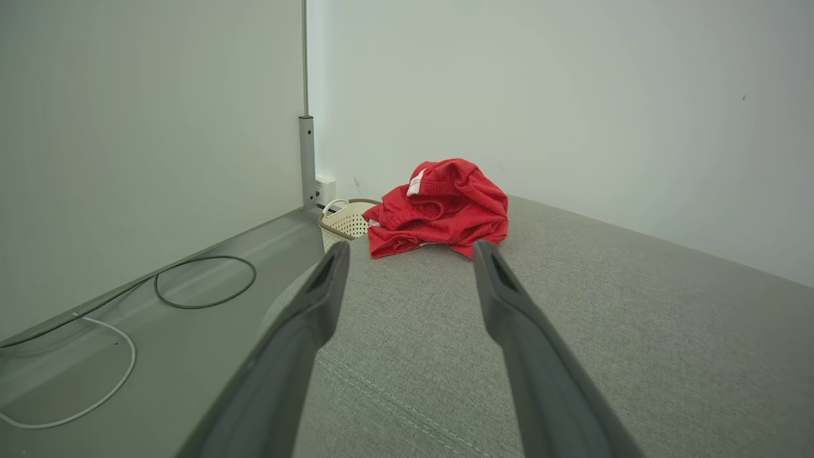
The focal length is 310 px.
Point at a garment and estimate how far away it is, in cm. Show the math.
Position in the image: (441, 207)
Edges: (369, 208), (507, 208)
Size in pixels = 507 − 369 = 138 px
Actual size ≈ 17.7 cm
Depth = focal length × actual size / size in pixels = 310 × 17.7 / 138 = 39.8 cm
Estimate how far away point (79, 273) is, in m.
0.561
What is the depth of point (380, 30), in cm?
79.1
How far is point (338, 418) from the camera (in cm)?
24.4
